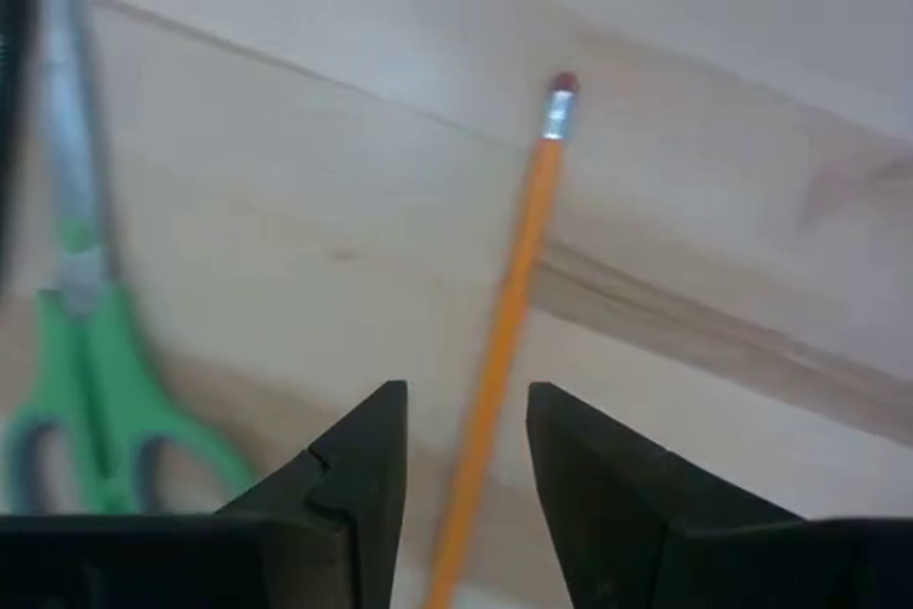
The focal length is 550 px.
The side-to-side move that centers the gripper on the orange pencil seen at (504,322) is 1.7 cm right.
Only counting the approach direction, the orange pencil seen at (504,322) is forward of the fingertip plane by 6.4 cm.
